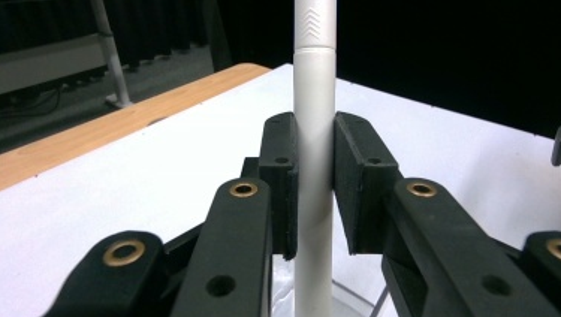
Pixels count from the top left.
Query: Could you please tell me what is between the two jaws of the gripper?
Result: A slim white cylindrical object is between the two jaws.
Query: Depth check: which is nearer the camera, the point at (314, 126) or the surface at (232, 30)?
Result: the point at (314, 126)
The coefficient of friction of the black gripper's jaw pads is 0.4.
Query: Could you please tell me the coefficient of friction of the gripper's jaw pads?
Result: It is 0.4.
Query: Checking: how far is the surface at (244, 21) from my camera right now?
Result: about 42.5 inches
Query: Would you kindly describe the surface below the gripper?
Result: It is a flat white surface with a wood-coloured strip along one edge.
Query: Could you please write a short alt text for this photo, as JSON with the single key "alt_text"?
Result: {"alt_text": "A black robotic gripper with its jaws on either side of a slim white cylindrical object, above a white tabletop"}
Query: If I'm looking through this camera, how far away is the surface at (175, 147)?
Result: about 14.3 inches
